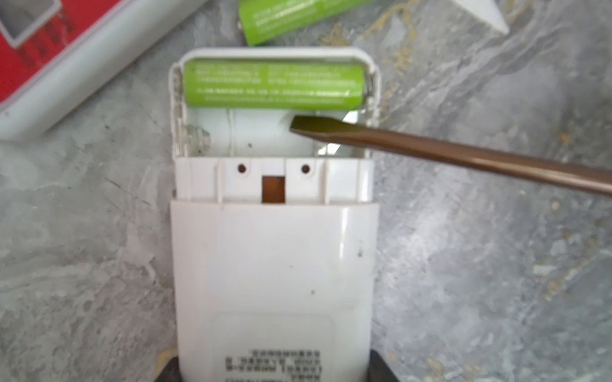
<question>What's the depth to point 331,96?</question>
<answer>7.8 cm.</answer>
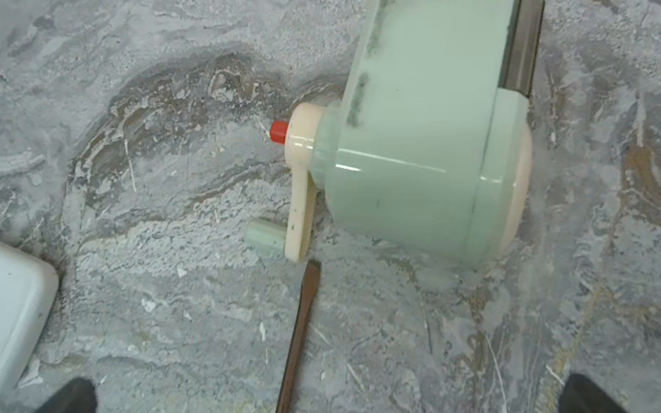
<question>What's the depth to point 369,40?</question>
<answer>15.8 cm.</answer>
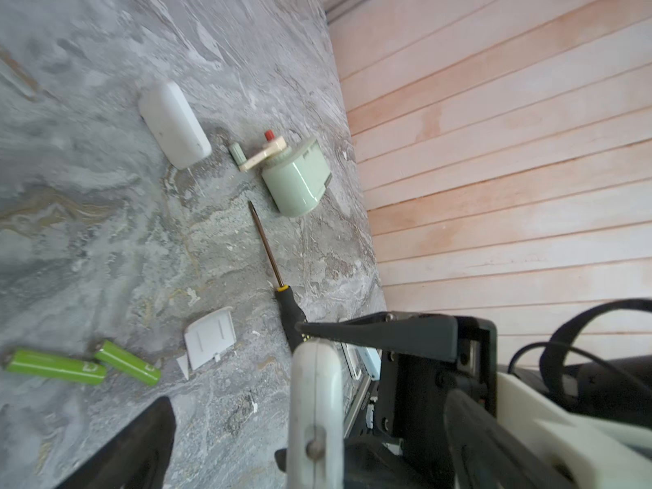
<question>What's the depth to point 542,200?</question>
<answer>60.4 cm.</answer>
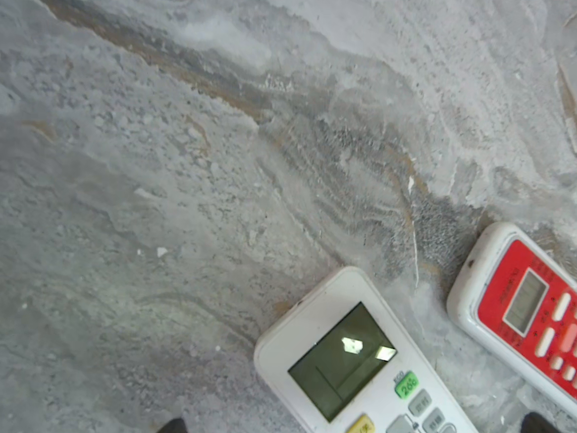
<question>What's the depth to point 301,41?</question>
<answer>15.6 cm.</answer>
